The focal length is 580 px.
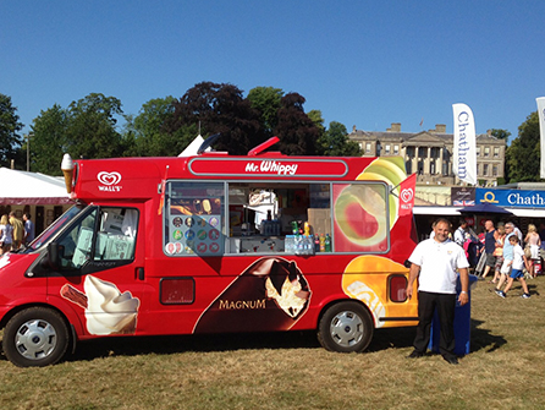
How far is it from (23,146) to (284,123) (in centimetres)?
3307

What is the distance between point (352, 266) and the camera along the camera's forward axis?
24.8ft

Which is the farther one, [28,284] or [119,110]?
[119,110]

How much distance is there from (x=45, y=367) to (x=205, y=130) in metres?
51.4

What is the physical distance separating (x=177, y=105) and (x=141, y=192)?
55.2 metres

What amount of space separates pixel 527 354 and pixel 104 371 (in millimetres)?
5540

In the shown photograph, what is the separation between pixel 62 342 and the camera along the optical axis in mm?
6794

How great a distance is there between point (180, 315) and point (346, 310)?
7.06 ft

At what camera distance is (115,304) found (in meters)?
6.90

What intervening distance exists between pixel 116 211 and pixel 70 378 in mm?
1995

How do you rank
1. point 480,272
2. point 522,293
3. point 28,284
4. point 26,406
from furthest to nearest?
point 480,272 → point 522,293 → point 28,284 → point 26,406

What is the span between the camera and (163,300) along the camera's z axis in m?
7.01

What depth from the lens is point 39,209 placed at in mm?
23659

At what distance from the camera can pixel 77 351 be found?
7.58m

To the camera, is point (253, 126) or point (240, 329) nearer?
point (240, 329)

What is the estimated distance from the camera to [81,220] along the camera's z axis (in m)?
6.96

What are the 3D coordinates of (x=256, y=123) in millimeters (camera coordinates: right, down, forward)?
(-1786, -8763, 62258)

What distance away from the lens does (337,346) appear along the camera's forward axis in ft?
25.1

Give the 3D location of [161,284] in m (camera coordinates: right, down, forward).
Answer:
(-1.34, 0.96, 7.01)

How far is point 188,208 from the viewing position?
7141 mm

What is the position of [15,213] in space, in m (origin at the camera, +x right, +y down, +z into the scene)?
(-7.27, 0.24, 16.06)

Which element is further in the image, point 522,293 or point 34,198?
point 34,198

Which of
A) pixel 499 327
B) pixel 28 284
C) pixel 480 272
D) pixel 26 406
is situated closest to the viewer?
pixel 26 406
